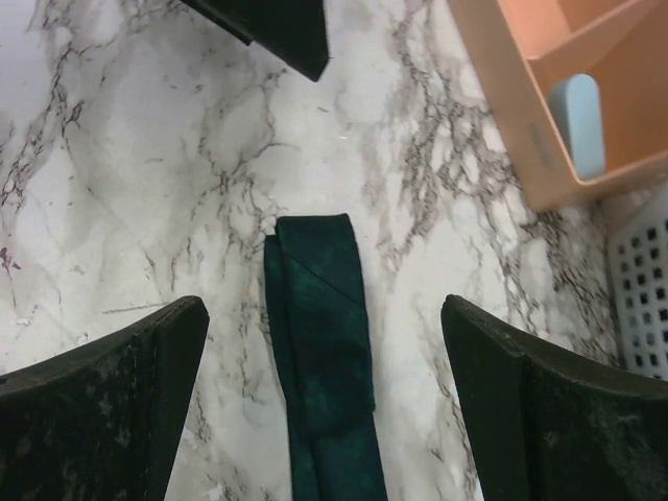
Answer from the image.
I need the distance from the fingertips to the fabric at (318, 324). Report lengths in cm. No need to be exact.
approx. 3 cm
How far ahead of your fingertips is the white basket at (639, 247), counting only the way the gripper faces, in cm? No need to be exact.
approx. 6 cm
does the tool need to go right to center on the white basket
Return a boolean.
true
